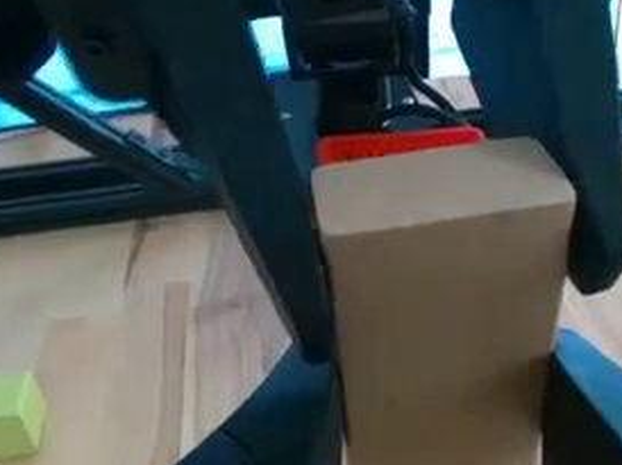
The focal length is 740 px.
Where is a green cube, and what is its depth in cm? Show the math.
Position in the image: (7, 398)
Opposite edges: (5, 375), (5, 457)
Span in the image = 457 − 375 = 82 px
Physical span ≈ 4.1 cm
Distance from the camera = focal length × physical span ÷ span in the image = 740 × 4.1 ÷ 82 = 37.0 cm
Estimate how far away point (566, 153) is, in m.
0.100
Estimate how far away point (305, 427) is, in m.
0.077
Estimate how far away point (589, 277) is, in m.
0.102
